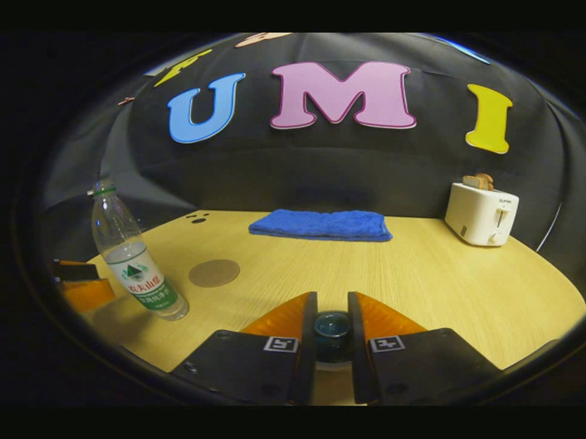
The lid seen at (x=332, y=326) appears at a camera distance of 10 centimeters.
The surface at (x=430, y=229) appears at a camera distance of 39 centimeters.
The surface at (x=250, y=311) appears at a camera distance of 20 centimeters.
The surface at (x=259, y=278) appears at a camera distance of 27 centimeters.
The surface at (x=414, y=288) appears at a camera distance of 21 centimeters.
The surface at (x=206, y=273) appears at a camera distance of 29 centimeters.
